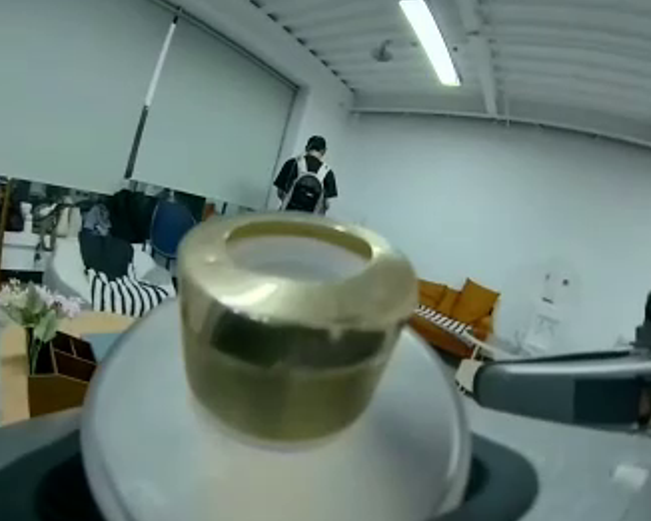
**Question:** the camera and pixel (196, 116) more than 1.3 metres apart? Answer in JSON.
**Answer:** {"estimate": true}

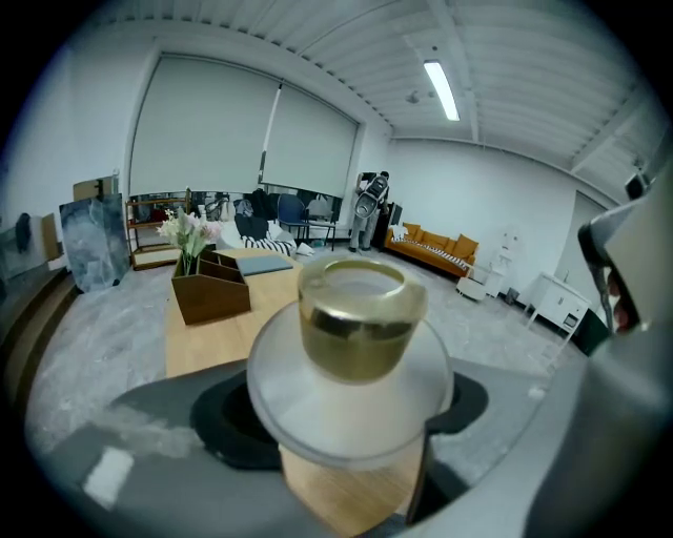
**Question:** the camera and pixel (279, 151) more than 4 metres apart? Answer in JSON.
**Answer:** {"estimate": false}

